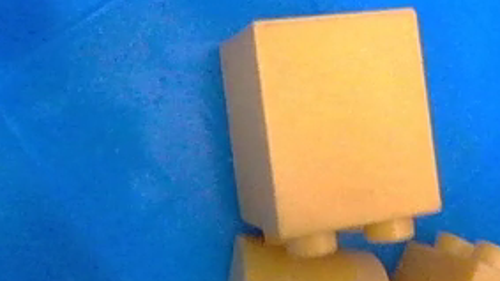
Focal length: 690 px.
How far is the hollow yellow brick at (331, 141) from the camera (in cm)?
12.3
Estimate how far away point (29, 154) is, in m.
0.139
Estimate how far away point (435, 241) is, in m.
0.163
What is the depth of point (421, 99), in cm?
12.9
